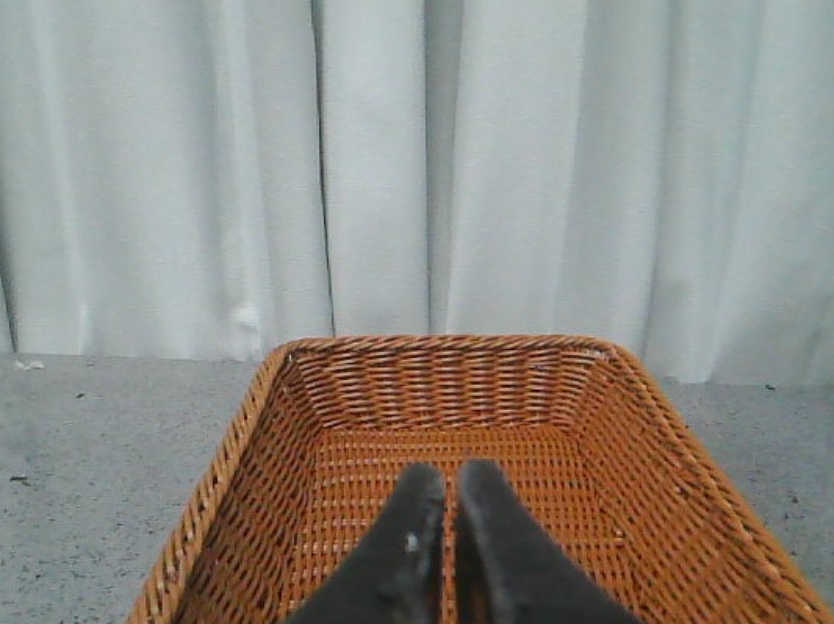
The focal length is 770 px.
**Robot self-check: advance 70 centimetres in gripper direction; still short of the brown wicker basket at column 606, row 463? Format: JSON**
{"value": false}

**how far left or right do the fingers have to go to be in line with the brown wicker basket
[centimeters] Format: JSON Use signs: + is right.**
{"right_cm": 9.8}

